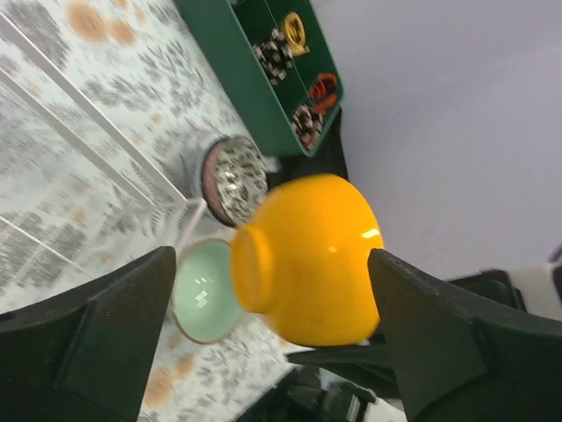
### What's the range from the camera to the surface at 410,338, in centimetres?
The surface at 410,338 is at a depth of 10.6 cm.

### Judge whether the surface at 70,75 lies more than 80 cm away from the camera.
no

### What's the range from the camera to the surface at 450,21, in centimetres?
The estimated depth of the surface at 450,21 from the camera is 64.2 cm.

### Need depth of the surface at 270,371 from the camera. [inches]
Seen from the camera, the surface at 270,371 lies at a depth of 22.3 in.

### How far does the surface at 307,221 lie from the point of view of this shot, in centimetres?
The estimated depth of the surface at 307,221 from the camera is 18.1 cm.

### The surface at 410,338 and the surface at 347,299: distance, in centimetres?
The surface at 410,338 and the surface at 347,299 sit about 7.0 cm from each other.

